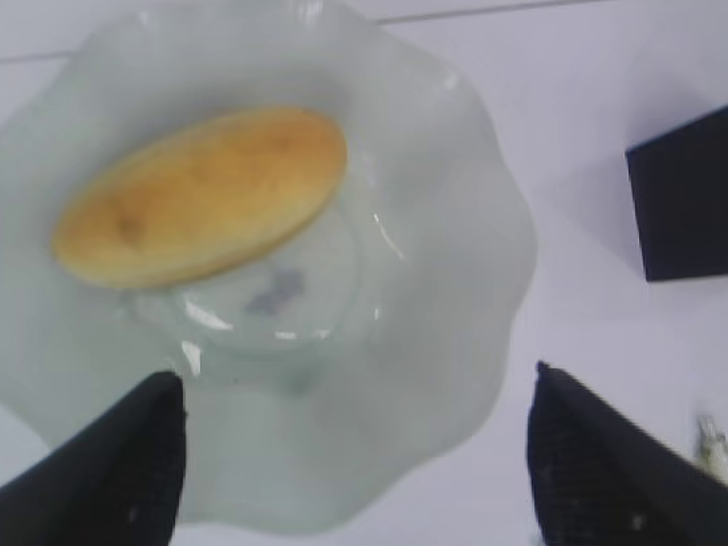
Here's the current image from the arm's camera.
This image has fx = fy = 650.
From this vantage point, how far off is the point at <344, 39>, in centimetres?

It's roughly 27.2 centimetres from the lens.

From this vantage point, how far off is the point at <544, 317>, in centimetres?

It's roughly 32.5 centimetres from the lens.

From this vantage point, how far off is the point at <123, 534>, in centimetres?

It's roughly 9.2 centimetres from the lens.

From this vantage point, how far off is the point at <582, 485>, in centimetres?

It's roughly 9.9 centimetres from the lens.

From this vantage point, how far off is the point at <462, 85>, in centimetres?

It's roughly 27.2 centimetres from the lens.

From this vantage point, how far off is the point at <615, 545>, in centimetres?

It's roughly 8.9 centimetres from the lens.

